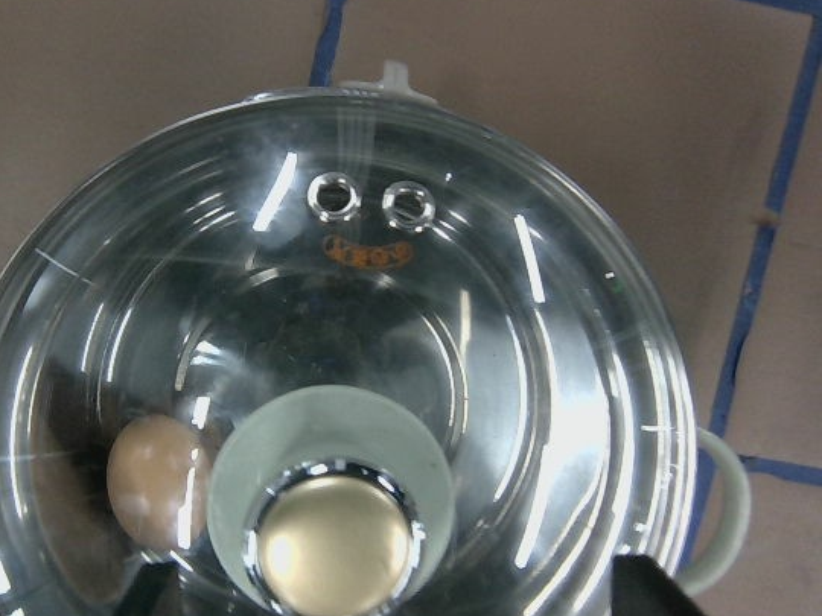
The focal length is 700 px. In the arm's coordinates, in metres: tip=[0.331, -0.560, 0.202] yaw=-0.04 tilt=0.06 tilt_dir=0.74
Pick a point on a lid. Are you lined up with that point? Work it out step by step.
Lid: pixel (337, 309)
Where the gripper would land: (387, 562)
Offset right in the image: about -0.007 m
Offset up in the image: about 0.055 m
Image right, in the arm's axes = (cos(yaw), sin(yaw)) = (cos(-0.04), sin(-0.04)) = (0.999, -0.040)
Image up, in the arm's axes = (-sin(yaw), cos(yaw)) = (0.040, 0.999)
Move = offset right * image right + offset up * image up = -0.007 * (0.999, -0.040) + 0.055 * (0.040, 0.999) = (-0.005, 0.055) m
New position = tip + move = (0.331, -0.560) + (-0.005, 0.055) = (0.326, -0.505) m
Distance to move = sqrt((-0.005)^2 + 0.055^2) = 0.055 m
Lined up (within 0.02 m)? 0.055 >= 0.02, so no
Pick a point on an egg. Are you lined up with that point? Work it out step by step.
Egg: pixel (157, 481)
Where the gripper would land: (387, 562)
Offset right in the image: about -0.080 m
Offset up in the image: about -0.011 m (measured parallel to the ground, though from here the point appears above the landing spot)
Image right, in the arm's axes = (cos(yaw), sin(yaw)) = (cos(-0.04), sin(-0.04)) = (0.999, -0.040)
Image up, in the arm's axes = (-sin(yaw), cos(yaw)) = (0.040, 0.999)
Move = offset right * image right + offset up * image up = -0.080 * (0.999, -0.040) + (-0.011) * (0.040, 0.999) = (-0.080, -0.008) m
New position = tip + move = (0.331, -0.560) + (-0.080, -0.008) = (0.251, -0.568) m
Distance to move = sqrt((-0.080)^2 + (-0.008)^2) = 0.080 m
Lined up (within 0.02 m)? 0.080 >= 0.02, so no
